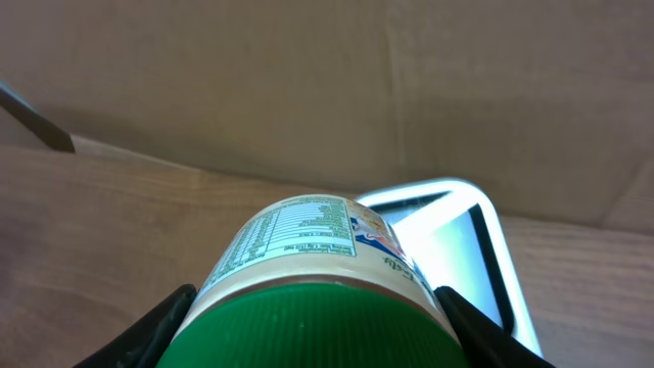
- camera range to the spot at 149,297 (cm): 31
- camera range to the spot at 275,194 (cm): 35
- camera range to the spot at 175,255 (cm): 33
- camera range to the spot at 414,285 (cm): 8
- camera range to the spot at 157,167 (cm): 44
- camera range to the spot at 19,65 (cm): 47
